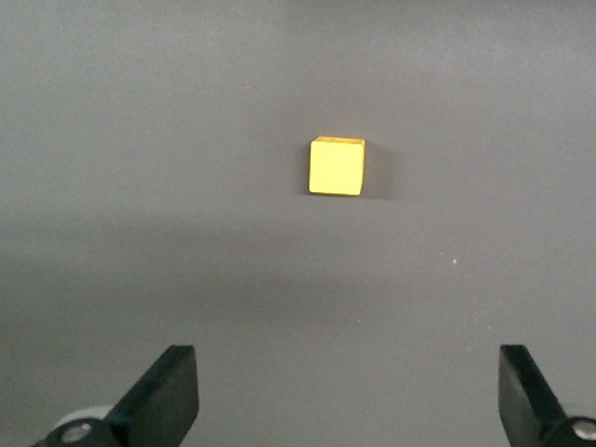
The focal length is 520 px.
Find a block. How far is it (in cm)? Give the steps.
Position in the image: (336, 159)
Endpoints: (335, 194), (338, 138)
Size in the image = √((338 − 335)² + (194 − 138)²) = 56 px
Actual size ≈ 5.4 cm
Depth = focal length × actual size / size in the image = 520 × 5.4 / 56 = 50.1 cm
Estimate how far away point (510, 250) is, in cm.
55.7
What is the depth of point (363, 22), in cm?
52.0
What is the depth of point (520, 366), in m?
0.133
